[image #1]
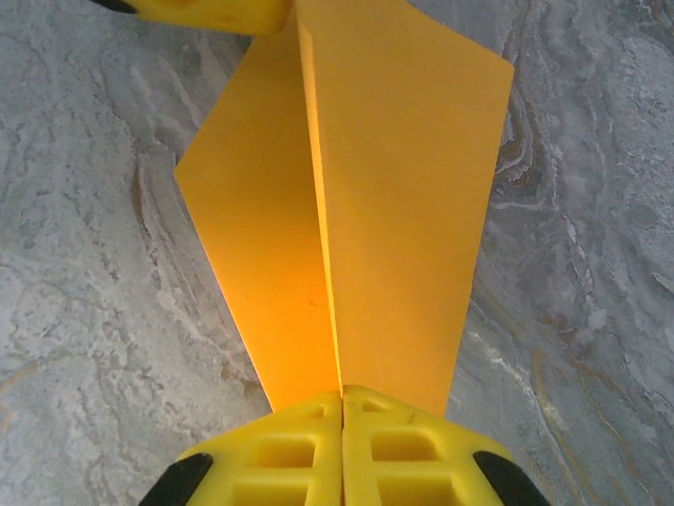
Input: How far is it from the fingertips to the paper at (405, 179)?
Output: Approximately 7.9 cm
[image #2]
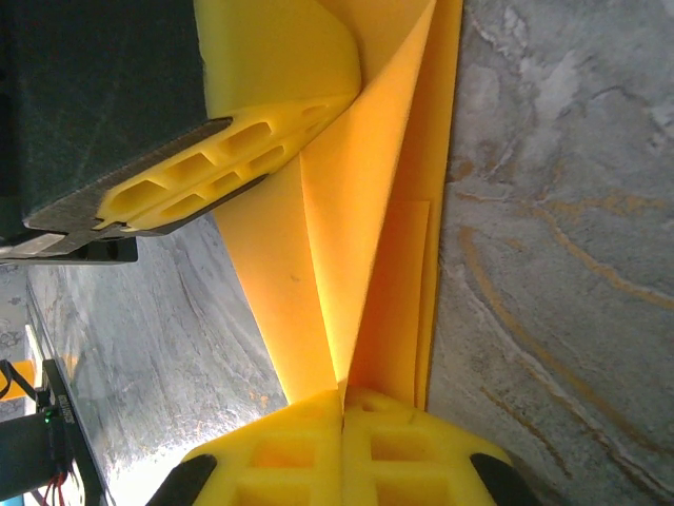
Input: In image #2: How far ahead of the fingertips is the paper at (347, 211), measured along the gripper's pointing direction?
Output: Approximately 2.2 cm
